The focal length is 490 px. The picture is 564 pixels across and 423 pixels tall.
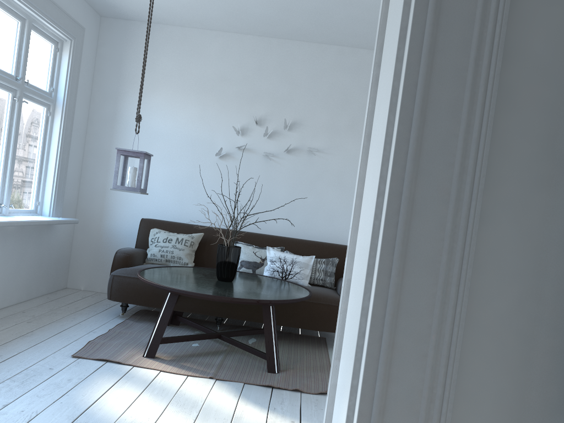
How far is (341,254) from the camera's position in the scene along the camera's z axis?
4.69 meters

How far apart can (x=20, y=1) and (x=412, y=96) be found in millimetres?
3703

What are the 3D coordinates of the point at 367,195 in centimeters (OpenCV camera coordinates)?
(19, -6, 109)

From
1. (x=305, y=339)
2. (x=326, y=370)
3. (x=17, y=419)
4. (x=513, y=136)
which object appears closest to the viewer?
(x=513, y=136)

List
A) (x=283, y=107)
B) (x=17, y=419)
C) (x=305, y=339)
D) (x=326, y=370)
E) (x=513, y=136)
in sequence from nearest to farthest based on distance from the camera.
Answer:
(x=513, y=136) → (x=17, y=419) → (x=326, y=370) → (x=305, y=339) → (x=283, y=107)

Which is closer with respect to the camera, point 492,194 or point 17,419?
point 492,194

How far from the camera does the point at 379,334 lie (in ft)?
3.06

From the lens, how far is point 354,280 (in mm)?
1115

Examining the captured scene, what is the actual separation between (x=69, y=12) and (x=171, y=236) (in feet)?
7.22

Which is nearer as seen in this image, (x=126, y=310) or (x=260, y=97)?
(x=126, y=310)

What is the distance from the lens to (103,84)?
16.4ft

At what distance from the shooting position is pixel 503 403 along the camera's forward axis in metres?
0.97

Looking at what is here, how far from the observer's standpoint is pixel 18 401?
7.75 ft

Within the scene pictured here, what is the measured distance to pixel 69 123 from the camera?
14.8 feet

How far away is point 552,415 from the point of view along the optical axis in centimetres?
97

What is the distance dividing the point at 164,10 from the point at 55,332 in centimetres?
304

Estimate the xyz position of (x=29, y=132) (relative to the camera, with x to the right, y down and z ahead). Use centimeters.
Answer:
(-215, -75, 415)

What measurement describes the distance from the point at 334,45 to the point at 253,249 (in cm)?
221

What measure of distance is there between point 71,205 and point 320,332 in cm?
278

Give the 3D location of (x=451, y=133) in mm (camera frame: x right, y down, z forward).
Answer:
(318, -163, 917)

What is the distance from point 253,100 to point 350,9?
136 cm

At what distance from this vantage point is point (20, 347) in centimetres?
311

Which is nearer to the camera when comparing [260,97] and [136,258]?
[136,258]
